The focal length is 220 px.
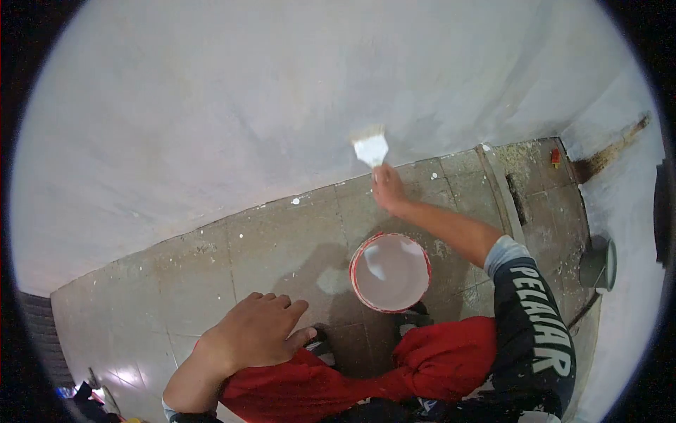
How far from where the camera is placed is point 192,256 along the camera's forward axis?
642 millimetres

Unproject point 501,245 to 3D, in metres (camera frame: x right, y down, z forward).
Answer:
(0.253, 0.050, 0.272)

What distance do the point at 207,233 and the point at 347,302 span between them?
53.8 cm

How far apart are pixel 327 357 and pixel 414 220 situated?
0.461 meters

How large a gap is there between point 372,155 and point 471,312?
60.0 cm

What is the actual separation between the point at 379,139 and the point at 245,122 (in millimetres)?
296

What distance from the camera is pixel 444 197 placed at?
682 millimetres

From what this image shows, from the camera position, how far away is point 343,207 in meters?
0.684

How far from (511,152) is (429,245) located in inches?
27.05

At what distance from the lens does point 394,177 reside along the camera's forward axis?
0.445 m

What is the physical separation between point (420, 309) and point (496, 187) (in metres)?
0.527

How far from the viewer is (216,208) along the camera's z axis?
57.7 cm

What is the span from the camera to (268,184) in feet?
1.886

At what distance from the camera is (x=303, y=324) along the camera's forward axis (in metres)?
0.585

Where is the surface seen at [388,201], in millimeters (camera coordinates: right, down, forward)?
(95, -25, 429)

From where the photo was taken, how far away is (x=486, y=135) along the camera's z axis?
0.655 m

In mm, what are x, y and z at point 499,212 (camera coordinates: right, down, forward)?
(597, -3, 656)

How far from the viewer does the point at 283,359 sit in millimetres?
208
